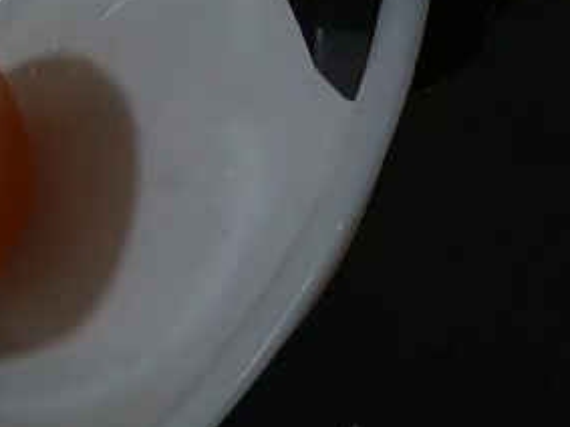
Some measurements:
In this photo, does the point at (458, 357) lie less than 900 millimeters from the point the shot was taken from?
yes
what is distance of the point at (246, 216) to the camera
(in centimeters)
It's 12.9 centimeters away.
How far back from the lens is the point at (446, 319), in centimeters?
Roughly 41.0 centimeters.
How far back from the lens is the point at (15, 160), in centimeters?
It's roughly 14.0 centimeters from the lens.
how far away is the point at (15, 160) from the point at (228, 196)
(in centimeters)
I'd say 3.9 centimeters.
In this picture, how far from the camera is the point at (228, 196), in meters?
That's 0.132 meters.
